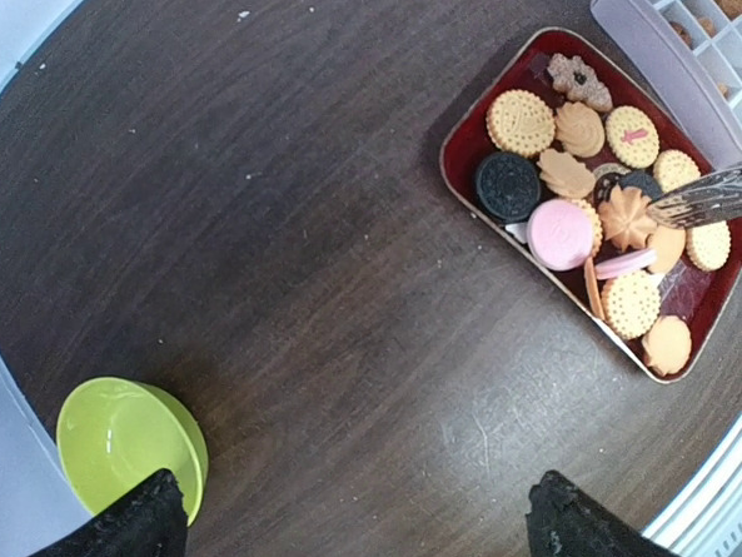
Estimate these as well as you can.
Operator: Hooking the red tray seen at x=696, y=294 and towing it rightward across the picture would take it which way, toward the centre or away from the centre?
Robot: Away from the centre
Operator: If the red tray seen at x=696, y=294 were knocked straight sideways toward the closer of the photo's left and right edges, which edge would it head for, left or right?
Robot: Right
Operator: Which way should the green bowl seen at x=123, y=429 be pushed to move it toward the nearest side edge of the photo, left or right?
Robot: Left
